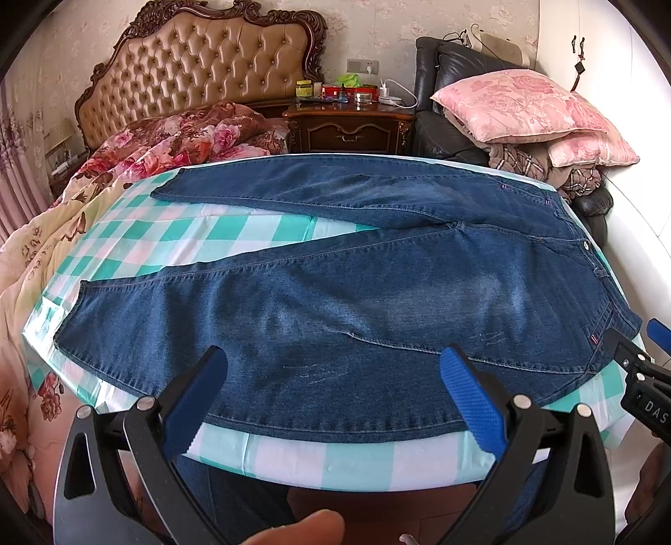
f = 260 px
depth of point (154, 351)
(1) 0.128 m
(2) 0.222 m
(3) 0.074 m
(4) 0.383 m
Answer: (2) 0.222 m
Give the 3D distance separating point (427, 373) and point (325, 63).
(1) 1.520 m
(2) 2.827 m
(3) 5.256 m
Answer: (1) 1.520 m
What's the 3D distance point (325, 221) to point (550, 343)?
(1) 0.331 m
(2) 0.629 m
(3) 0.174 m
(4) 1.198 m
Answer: (1) 0.331 m
